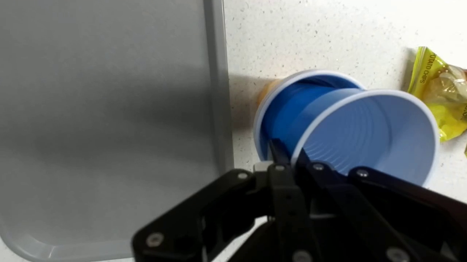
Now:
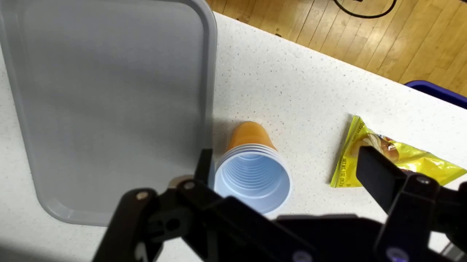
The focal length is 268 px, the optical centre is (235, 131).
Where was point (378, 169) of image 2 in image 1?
on the gripper
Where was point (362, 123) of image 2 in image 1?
[432, 55]
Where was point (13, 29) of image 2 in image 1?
out of view
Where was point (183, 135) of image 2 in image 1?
[190, 115]
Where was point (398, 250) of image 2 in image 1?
on the gripper
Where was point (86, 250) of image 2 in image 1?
out of view
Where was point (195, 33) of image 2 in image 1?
out of view
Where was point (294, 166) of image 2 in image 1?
hidden
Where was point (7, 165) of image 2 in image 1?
out of view
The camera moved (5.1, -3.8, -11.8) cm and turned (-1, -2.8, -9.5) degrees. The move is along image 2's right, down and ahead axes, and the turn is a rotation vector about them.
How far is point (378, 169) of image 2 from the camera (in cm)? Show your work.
Match in image 1: it moves with the camera, so can't triangulate
Estimated depth ≈ 13.7 cm
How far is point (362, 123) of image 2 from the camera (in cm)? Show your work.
Match in image 1: (432, 55)
Lens distortion: small
Corrected for the turn = (432, 55) rotated by (1, 2.8, 9.5) degrees = (465, 83)
Disparity in x = 465 − 362 = 103 px
Pixels from centre = 465 − 235 = 230 px
Depth = (focal length × move right − pixels from centre × move ahead) / disparity = (268 × 5.1 − 230 × (-11.8)) / 103 = (1366.8 − (-2714)) / 103 = 4080.8 / 103 = 39.6 cm
